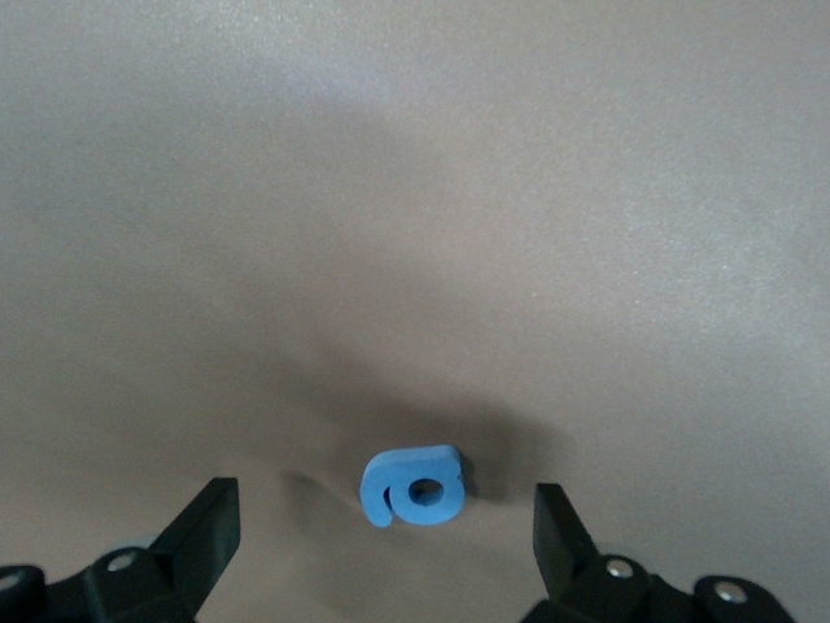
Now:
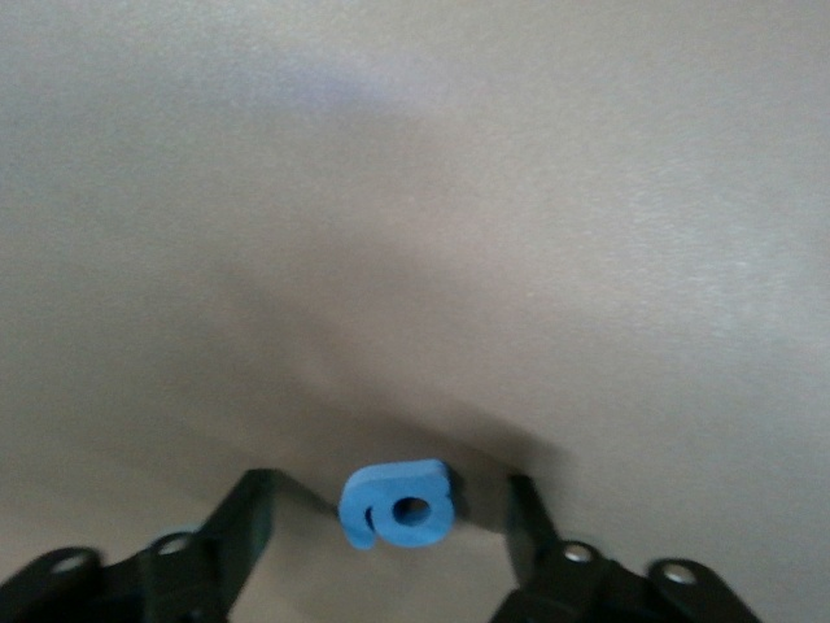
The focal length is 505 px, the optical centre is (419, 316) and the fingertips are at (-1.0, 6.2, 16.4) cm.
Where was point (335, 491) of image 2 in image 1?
[355, 473]
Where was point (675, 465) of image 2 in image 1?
[667, 452]
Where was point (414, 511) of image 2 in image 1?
[429, 491]
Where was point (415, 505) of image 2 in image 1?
[429, 486]
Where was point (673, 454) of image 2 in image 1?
[666, 442]
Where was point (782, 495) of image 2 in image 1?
[767, 480]
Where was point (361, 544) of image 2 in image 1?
[380, 522]
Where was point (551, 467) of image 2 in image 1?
[554, 452]
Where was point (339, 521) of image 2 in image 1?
[359, 500]
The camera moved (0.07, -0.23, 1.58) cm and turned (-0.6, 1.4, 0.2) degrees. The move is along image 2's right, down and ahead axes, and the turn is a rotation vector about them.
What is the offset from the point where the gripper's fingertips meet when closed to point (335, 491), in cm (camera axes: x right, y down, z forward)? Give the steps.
Same point in image 1: (355, 473)
Lens distortion: small
Corrected for the turn = (355, 473) rotated by (0.6, -1.4, -0.2) degrees = (343, 468)
Disparity in y = 468 - 491 = -23 px
Pixels from centre = 468 - 316 = 152 px
Depth = (focal length · move down - pixels from centre · move ahead) / disparity = (505 · (-0.23) - 152 · 1.58) / (-23) = (-116.15 - 240.16) / (-23) = -356.31 / (-23) = 15.5 cm
Right of the camera = (x - centre x) · depth / focal length = (335 - 419) · 15.5 / 505 = -2.6 cm
Down from the camera = (y - centre y) · depth / focal length = (491 - 316) · 15.5 / 505 = 5.4 cm
Offset = (right, down, depth) - fingertips = (-2.6, 5.4, 15.5) - (-1.0, 6.2, 16.4) = (-1.6, -0.8, -0.9) cm
Would closing now pinch that exact spot? yes
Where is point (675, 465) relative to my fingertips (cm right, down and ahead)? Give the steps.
Same point in image 1: (667, 452)
Lens distortion: small
Corrected for the turn = (667, 452) rotated by (0.6, -1.4, -0.2) degrees = (652, 444)
Disparity in x = 652 - 675 = -23 px
Pixels from centre = 652 - 419 = 233 px
Depth = (focal length · move right - pixels from centre · move ahead) / disparity = (505 · 0.07 - 233 · 1.58) / (-23) = (35.35 - 368.14) / (-23) = -332.79 / (-23) = 14.5 cm
Right of the camera = (x - centre x) · depth / focal length = (675 - 419) · 14.5 / 505 = 7.4 cm
Down from the camera = (y - centre y) · depth / focal length = (465 - 316) · 14.5 / 505 = 4.3 cm
Offset = (right, down, depth) - fingertips = (7.4, 4.3, 14.5) - (-1.0, 6.2, 16.4) = (8.4, -1.9, -1.9) cm
Would closing now pinch that exact spot? no
